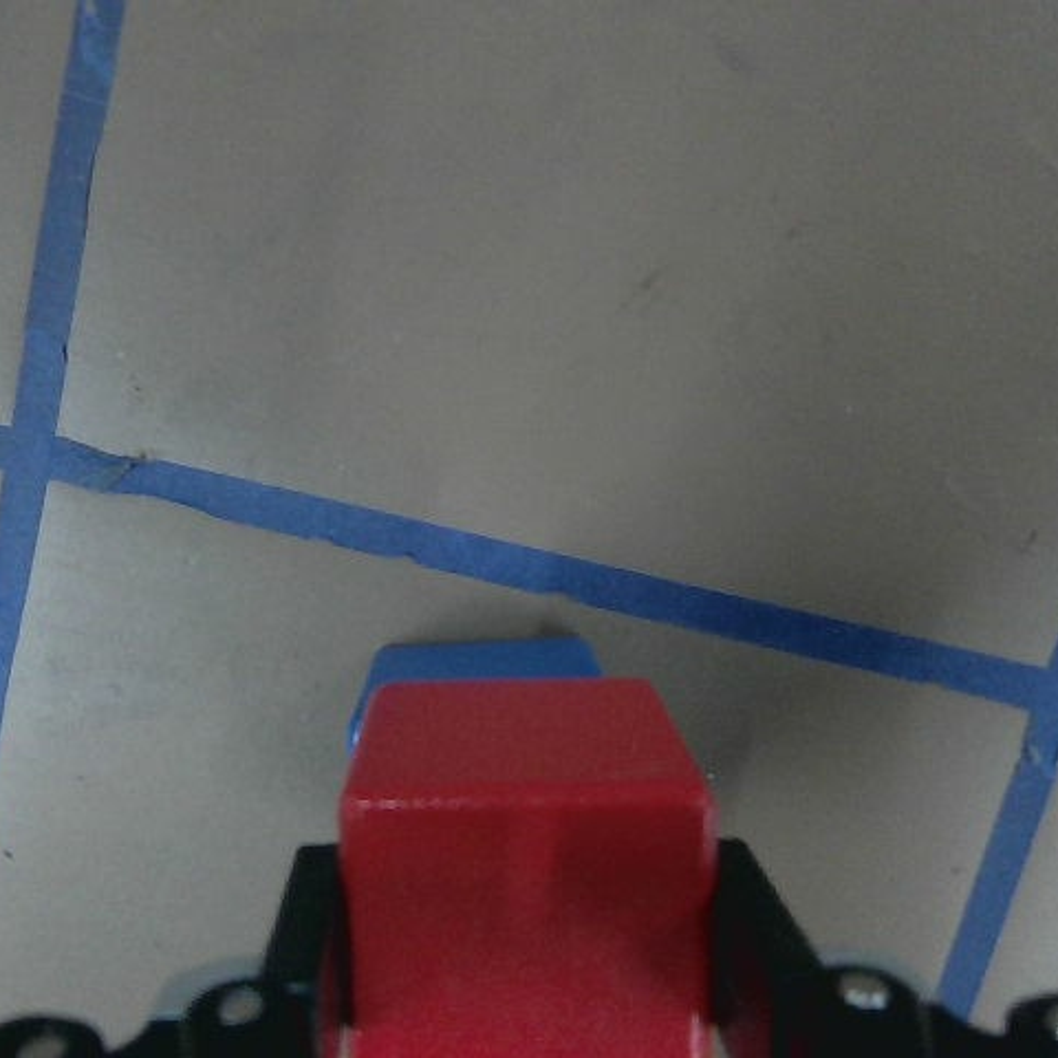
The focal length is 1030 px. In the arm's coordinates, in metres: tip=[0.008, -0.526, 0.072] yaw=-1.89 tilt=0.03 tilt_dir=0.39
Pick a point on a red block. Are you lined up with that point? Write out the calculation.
Red block: pixel (530, 843)
Where the gripper would land: (518, 898)
Error right in the picture ~ 0.001 m
Error up in the picture ~ 0.017 m
Picture right, in the arm's axes = (cos(yaw), sin(yaw)) = (cos(-1.89), sin(-1.89)) = (-0.314, -0.949)
Picture up, in the arm's axes = (-sin(yaw), cos(yaw)) = (0.949, -0.314)
Move = error right * picture right + error up * picture up = 0.001 * (-0.314, -0.949) + 0.017 * (0.949, -0.314) = (0.016, -0.006) m
Target = tip + move = (0.008, -0.526) + (0.016, -0.006) = (0.024, -0.532) m
Distance to move = sqrt(0.016**2 + (-0.006)**2) = 0.017 m
Lined up (within 0.02 m)? 0.017 < 0.02, so yes
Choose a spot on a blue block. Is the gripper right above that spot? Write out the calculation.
Blue block: pixel (505, 660)
Where the gripper would land: (518, 898)
Error right in the picture ~ 0.000 m
Error up in the picture ~ 0.025 m
Picture right, in the arm's axes = (cos(yaw), sin(yaw)) = (cos(-1.89), sin(-1.89)) = (-0.314, -0.949)
Picture up, in the arm's axes = (-sin(yaw), cos(yaw)) = (0.949, -0.314)
Move = error right * picture right + error up * picture up = 0.000 * (-0.314, -0.949) + 0.025 * (0.949, -0.314) = (0.024, -0.008) m
Target = tip + move = (0.008, -0.526) + (0.024, -0.008) = (0.032, -0.534) m
Distance to move = sqrt(0.024**2 + (-0.008)**2) = 0.025 m
Lined up (within 0.02 m)? 0.025 >= 0.02, so no
